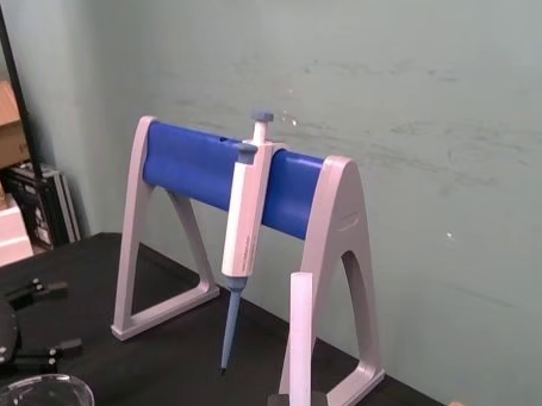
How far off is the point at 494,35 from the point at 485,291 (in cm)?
36.4

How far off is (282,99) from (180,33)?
1.038 ft

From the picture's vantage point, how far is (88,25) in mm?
1293

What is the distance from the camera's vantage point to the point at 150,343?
0.588 metres

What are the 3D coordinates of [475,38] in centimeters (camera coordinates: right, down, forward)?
(26.6, -21.3, 62.5)

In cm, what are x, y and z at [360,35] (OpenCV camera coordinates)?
(13.7, -25.7, 74.0)

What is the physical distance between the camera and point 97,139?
4.789 ft

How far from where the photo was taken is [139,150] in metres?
0.553

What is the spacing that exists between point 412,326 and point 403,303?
0.154 ft

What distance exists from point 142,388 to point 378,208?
0.482 metres

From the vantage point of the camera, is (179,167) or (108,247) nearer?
(179,167)

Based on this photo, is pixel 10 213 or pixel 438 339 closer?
pixel 438 339

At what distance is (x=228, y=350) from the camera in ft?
1.451

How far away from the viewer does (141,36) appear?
114.0cm

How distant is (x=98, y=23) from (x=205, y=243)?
25.39 inches

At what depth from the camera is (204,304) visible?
26.33 inches

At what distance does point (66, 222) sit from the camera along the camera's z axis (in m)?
1.738

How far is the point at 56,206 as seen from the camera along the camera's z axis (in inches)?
66.71

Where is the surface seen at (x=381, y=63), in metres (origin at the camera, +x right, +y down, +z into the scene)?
(0.168, -0.210, 0.727)

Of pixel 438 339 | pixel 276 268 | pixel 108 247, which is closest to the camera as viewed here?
pixel 438 339

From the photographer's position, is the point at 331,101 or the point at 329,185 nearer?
the point at 329,185

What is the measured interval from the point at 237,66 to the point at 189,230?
16.96 inches

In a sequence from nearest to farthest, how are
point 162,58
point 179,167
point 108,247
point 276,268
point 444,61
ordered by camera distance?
point 179,167 < point 444,61 < point 108,247 < point 276,268 < point 162,58
